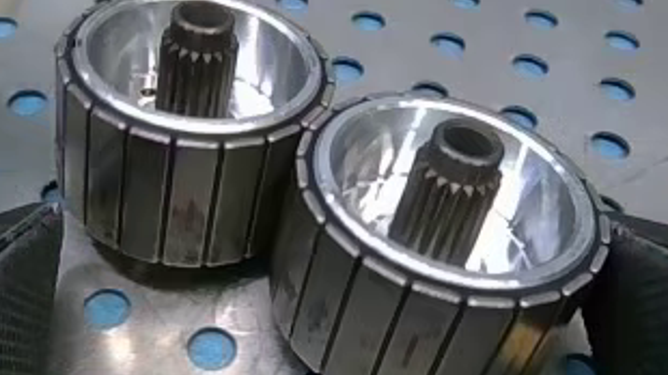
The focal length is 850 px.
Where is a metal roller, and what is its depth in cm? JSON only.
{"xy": [175, 188], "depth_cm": 10.1}
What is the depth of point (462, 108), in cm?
10.6
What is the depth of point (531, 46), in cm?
15.5
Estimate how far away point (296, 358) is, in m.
0.108
